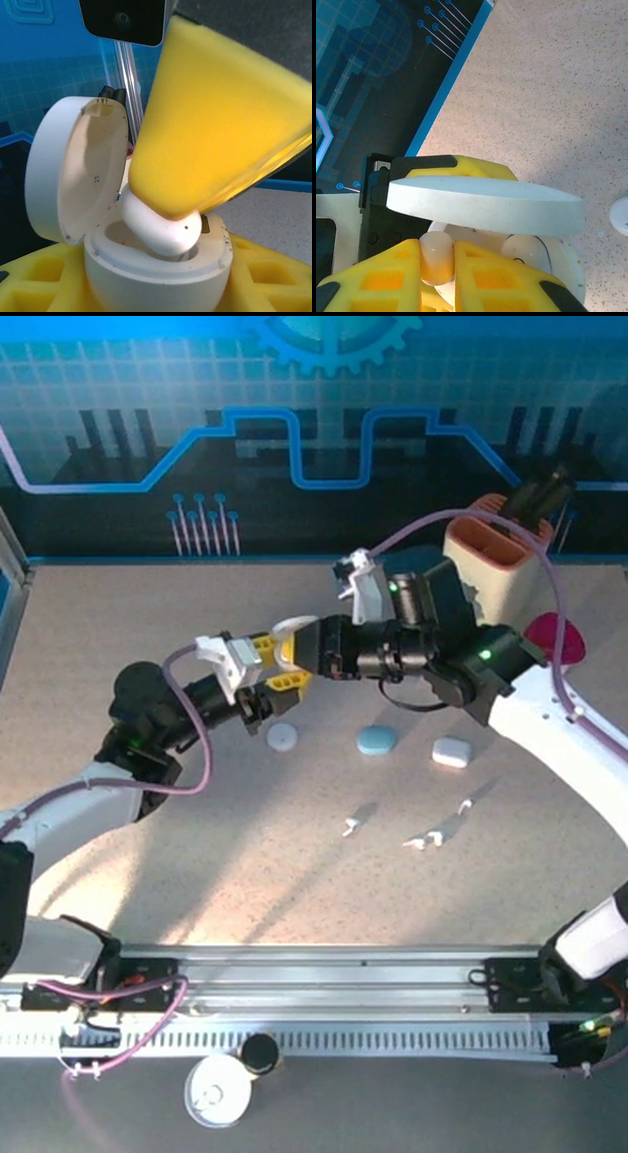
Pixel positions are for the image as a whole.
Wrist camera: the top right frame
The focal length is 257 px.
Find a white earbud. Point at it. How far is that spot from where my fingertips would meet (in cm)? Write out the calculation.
Where the fingertips would meet: pixel (438, 254), depth ≈ 9.3 cm
White earbud: pixel (435, 256), depth ≈ 8.4 cm
Forward = object depth − fingertip depth = 8.4 − 9.3 = -0.9 cm
Right of the fingertips ≈ -0.1 cm
Down from the fingertips ≈ -0.3 cm
Total distance = √(forward² + right² + down²) = √((-0.9)² + (-0.1)² + (-0.3)²) = 1.0 cm
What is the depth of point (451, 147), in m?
0.596
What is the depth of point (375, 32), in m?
0.593
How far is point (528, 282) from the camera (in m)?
0.062
